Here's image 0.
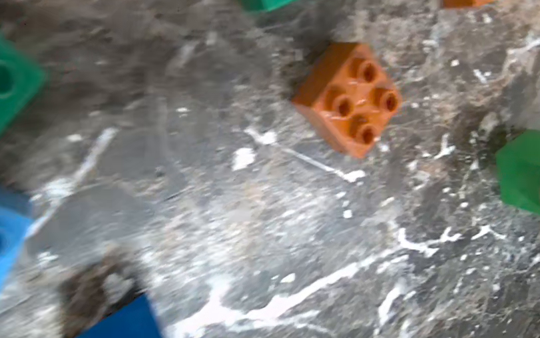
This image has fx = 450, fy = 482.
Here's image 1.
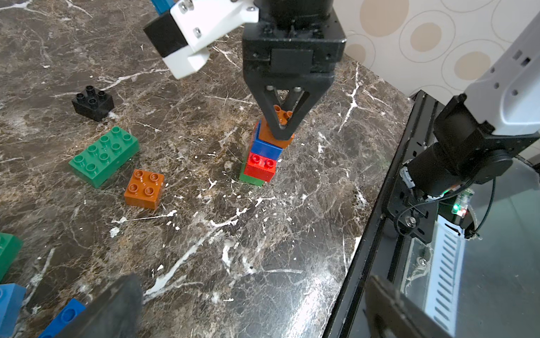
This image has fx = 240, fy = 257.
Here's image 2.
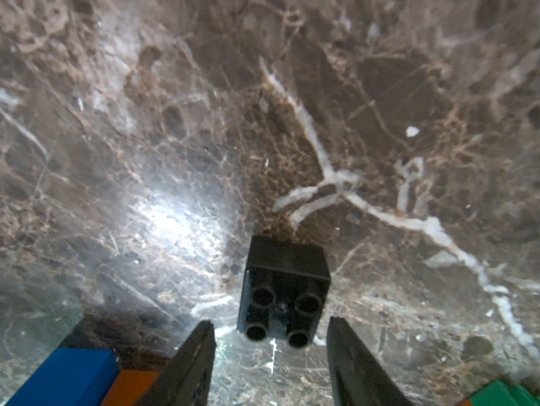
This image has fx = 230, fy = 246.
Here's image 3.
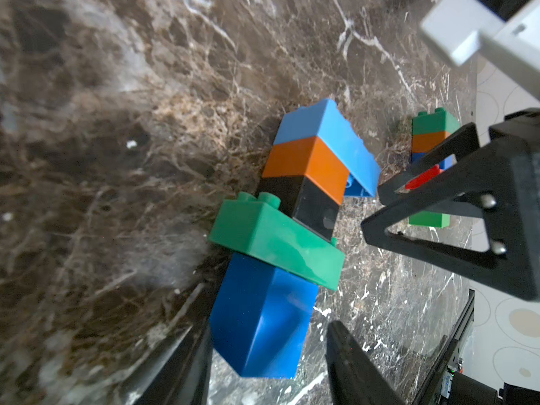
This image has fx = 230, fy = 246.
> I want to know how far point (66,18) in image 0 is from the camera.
About 14.3 centimetres.
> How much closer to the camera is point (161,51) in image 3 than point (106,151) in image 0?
6.6 centimetres.
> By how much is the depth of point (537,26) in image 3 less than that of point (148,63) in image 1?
25.8 centimetres.
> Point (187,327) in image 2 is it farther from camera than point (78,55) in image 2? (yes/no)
Yes.
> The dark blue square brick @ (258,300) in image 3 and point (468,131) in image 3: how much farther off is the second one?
About 7.8 centimetres.
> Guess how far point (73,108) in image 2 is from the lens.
About 8.3 centimetres.
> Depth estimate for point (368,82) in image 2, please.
About 7.6 centimetres.
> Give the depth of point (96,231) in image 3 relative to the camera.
About 7.9 centimetres.
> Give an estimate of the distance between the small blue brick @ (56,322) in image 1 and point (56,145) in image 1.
About 18.4 centimetres.
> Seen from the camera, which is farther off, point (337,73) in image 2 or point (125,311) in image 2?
Point (125,311) in image 2.
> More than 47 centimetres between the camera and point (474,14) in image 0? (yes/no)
No.
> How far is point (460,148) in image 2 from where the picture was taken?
About 8.2 centimetres.
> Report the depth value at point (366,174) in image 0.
About 20.9 centimetres.
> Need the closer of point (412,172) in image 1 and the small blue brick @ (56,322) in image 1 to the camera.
The small blue brick @ (56,322) in image 1.
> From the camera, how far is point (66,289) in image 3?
About 7.5 centimetres.
